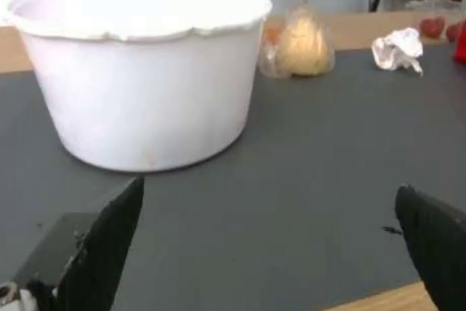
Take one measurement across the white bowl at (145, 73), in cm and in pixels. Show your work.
Real size ≈ 17.4 cm
Opposite edges: (36, 77), (254, 71)
Apparent size = √((254 − 36)² + (77 − 71)²) = 218 px
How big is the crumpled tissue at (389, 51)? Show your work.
Real size ≈ 6.8 cm
Opposite edges: (372, 51), (422, 51)
Apparent size = 422 − 372 = 50 px
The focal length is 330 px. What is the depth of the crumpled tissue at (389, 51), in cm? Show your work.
Distance from the camera = focal length × real size / apparent size = 330 × 6.8 / 50 = 44.9 cm
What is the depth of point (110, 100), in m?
0.236
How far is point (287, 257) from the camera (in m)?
0.217
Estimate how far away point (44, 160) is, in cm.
28.7
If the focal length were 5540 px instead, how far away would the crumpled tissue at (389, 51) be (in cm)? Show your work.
Distance from the camera = focal length × real size / apparent size = 5540 × 6.8 / 50 = 753.4 cm
